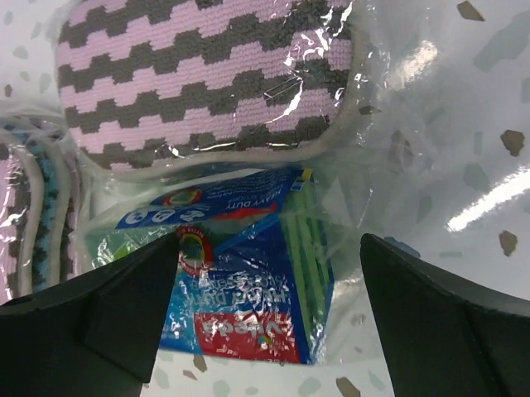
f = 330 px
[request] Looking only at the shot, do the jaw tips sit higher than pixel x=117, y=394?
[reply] Yes.
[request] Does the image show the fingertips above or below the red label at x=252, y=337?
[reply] Above.
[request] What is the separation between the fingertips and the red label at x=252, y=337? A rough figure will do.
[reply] 4 centimeters.
